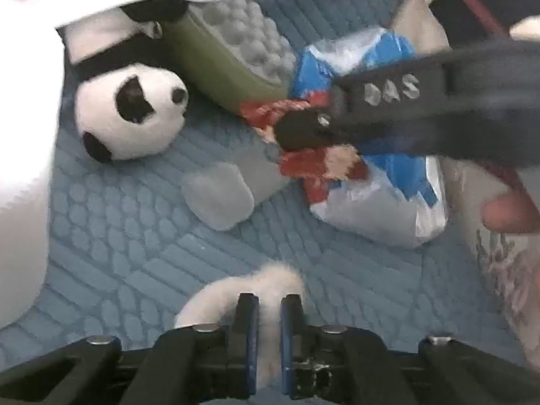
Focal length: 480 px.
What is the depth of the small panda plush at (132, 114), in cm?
24.5
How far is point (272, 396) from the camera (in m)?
0.204
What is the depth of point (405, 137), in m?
0.149
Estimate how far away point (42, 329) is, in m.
0.181
